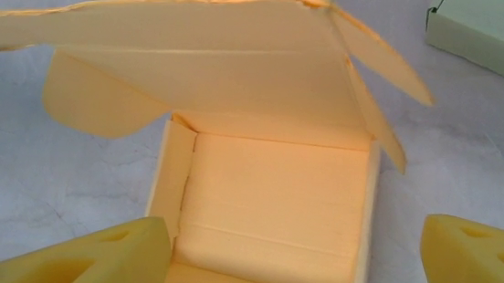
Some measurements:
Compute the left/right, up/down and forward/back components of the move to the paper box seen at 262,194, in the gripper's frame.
left: 2.1 centimeters; down: 10.5 centimeters; forward: 13.6 centimeters
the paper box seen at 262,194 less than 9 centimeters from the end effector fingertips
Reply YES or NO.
NO
